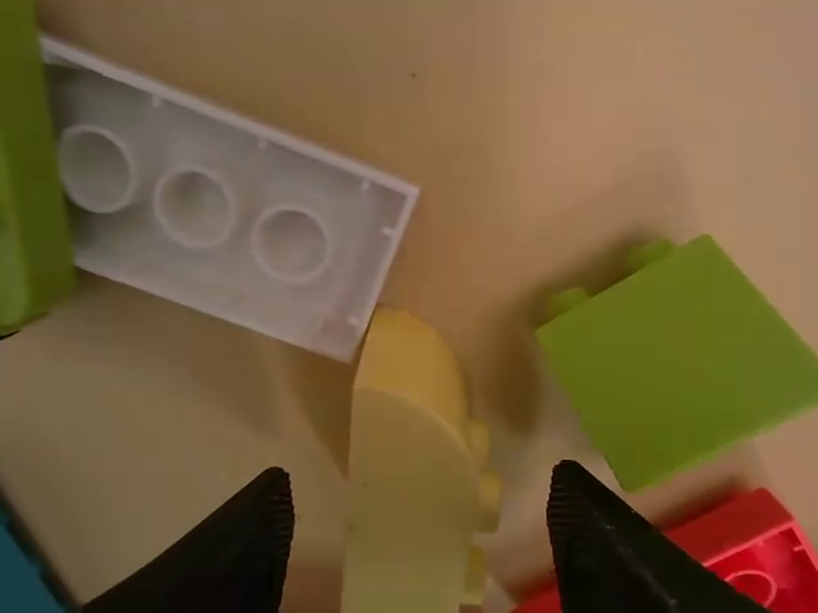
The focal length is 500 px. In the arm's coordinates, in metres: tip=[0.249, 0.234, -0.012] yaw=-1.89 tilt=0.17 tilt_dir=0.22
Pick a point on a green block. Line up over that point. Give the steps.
Green block: at (690, 363)
Going straight down, the gripper lands at: (422, 492)
Gap right in the picture ≈ 0.042 m
Gap up in the picture ≈ 0.030 m
Picture right, in the arm's axes = (cos(yaw), sin(yaw)) = (cos(-1.89), sin(-1.89)) = (-0.314, -0.949)
Picture up, in the arm's axes = (-sin(yaw), cos(yaw)) = (0.949, -0.314)
Move = gap right * picture right + gap up * picture up = 0.042 * (-0.314, -0.949) + 0.030 * (0.949, -0.314) = (0.015, -0.049) m
Target = tip + move = (0.249, 0.234) + (0.015, -0.049) = (0.264, 0.185) m
Length of the move = sqrt(0.015^2 + (-0.049)^2) = 0.051 m
Already lined up (within 0.02 m)? 0.051 >= 0.02, so no
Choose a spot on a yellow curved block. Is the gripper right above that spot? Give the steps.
Yellow curved block: at (410, 510)
Going straight down, the gripper lands at: (422, 492)
Gap right in the picture ≈ 0.000 m
Gap up in the picture ≈ 0.009 m (as if seen from straight overhead; perspective puts the point's pixel below the landing spot)
Picture right, in the arm's axes = (cos(yaw), sin(yaw)) = (cos(-1.89), sin(-1.89)) = (-0.314, -0.949)
Picture up, in the arm's axes = (-sin(yaw), cos(yaw)) = (0.949, -0.314)
Move = gap right * picture right + gap up * picture up = 0.000 * (-0.314, -0.949) + 0.009 * (0.949, -0.314) = (0.009, -0.003) m
Target = tip + move = (0.249, 0.234) + (0.009, -0.003) = (0.258, 0.231) m
Length of the move = sqrt(0.009^2 + (-0.003)^2) = 0.009 m
Lined up (within 0.02 m)? 0.009 < 0.02, so yes
